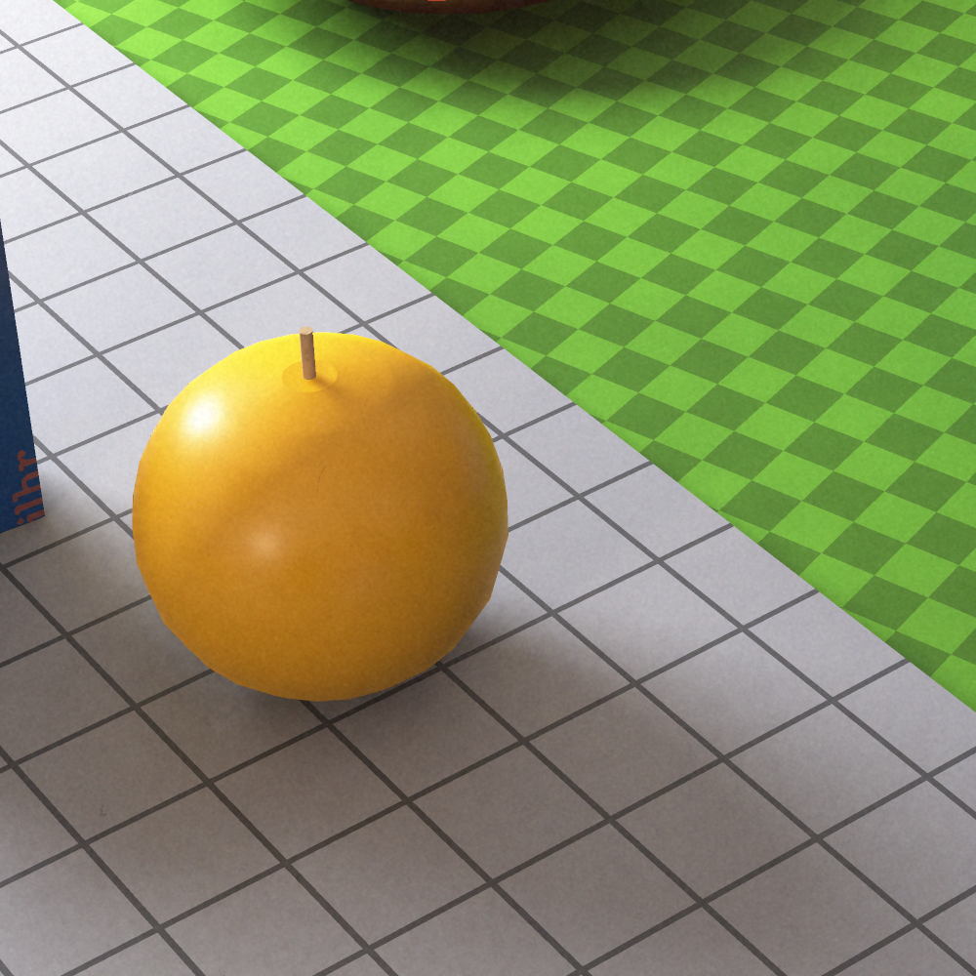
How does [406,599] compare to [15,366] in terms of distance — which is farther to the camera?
[15,366]

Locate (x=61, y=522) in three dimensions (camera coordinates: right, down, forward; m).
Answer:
(-0.089, 0.007, 0.639)

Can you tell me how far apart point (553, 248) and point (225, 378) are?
168 millimetres

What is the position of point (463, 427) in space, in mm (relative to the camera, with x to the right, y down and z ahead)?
(-5, -11, 569)

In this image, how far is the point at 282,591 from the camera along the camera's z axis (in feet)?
1.812

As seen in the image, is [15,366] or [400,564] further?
[15,366]

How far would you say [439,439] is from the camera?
1.845 ft

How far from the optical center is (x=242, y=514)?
1.809ft

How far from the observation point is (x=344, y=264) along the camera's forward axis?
71.3cm

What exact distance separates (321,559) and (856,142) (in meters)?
0.256

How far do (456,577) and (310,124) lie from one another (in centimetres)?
23.5

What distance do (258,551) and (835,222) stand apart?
227mm

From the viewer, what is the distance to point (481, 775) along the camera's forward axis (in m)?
0.575

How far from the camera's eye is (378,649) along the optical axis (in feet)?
1.842

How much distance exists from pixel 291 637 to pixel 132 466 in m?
0.110

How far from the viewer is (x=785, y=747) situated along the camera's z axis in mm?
578

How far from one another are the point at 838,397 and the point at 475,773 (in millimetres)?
144

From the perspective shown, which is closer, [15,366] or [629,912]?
[629,912]

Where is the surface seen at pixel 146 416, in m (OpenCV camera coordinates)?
(-0.074, -0.016, 0.668)

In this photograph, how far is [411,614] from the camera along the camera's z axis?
56.0cm

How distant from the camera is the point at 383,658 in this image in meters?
0.564
